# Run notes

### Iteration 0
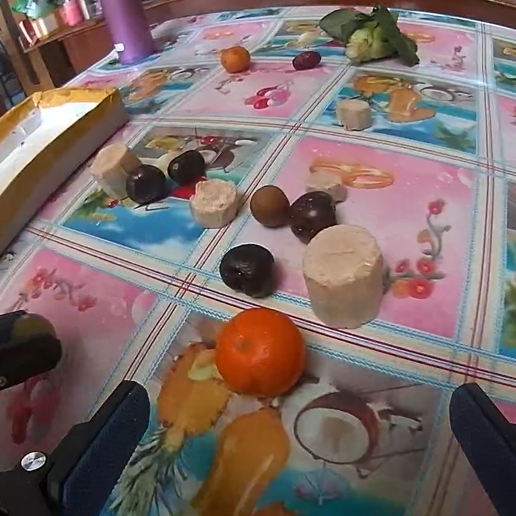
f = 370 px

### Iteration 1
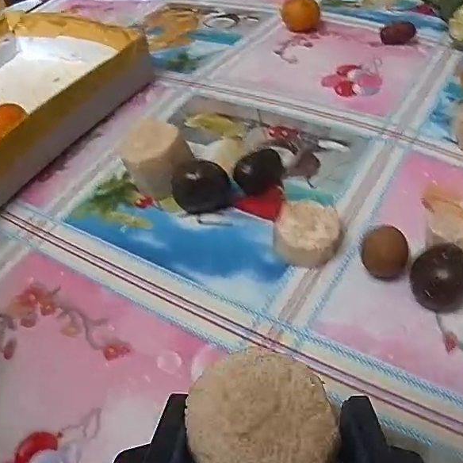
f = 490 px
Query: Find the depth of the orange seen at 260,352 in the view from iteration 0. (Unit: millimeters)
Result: 128
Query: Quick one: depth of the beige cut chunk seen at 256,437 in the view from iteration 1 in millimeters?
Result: 103
